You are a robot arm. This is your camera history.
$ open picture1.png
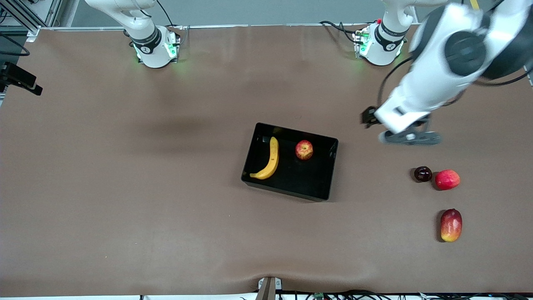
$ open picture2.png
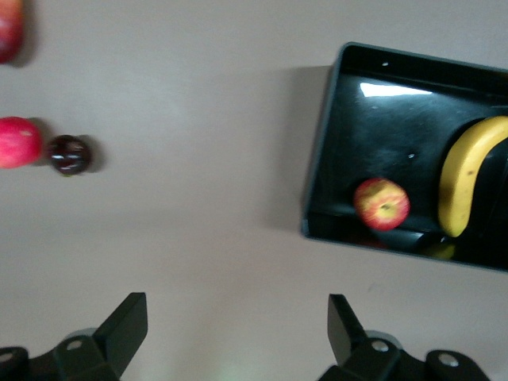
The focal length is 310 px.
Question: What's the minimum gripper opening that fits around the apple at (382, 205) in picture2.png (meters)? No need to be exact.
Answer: about 0.08 m

